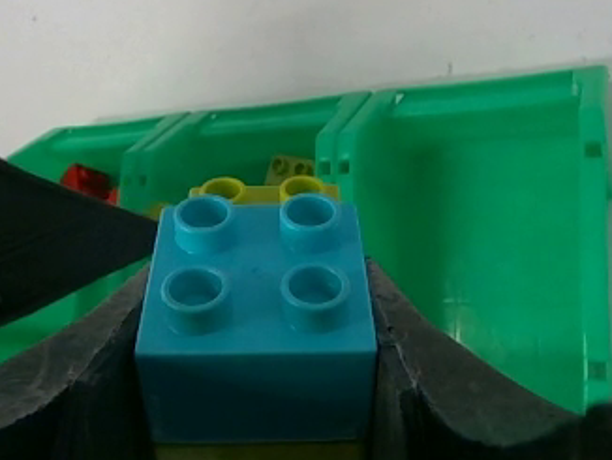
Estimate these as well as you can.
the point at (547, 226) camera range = 38 centimeters.
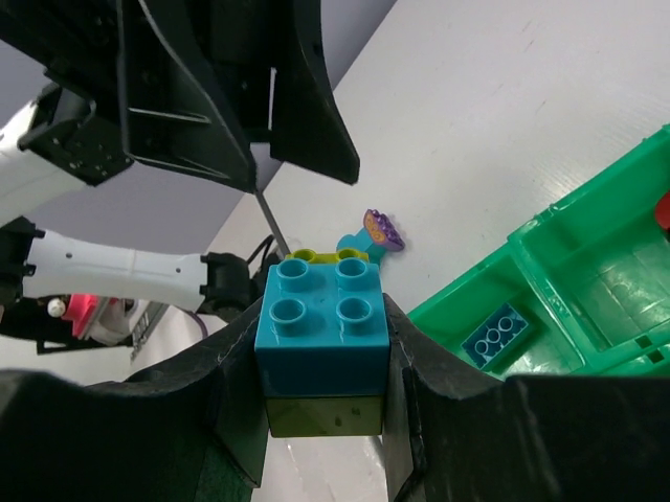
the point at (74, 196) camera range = 73 centimeters.
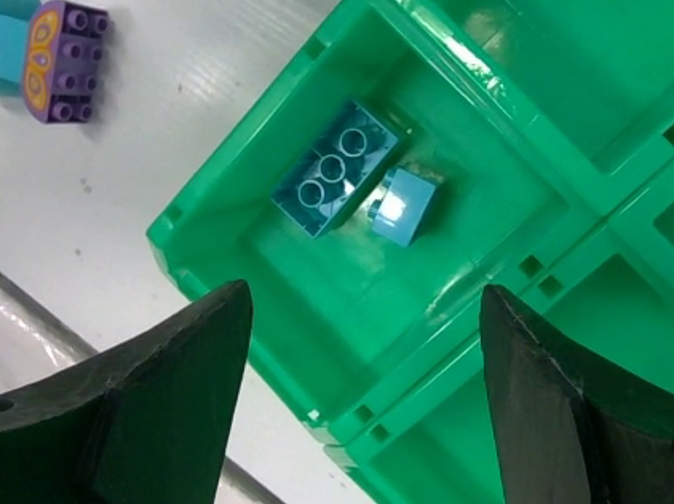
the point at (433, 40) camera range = 21 centimeters.
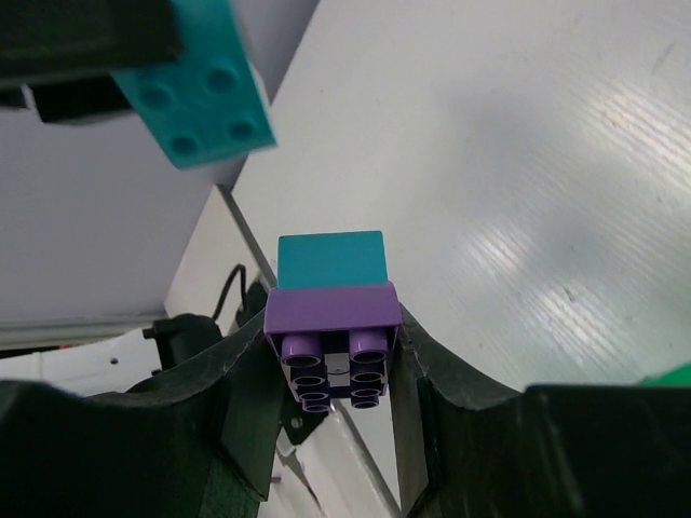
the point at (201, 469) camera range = 7 centimeters.
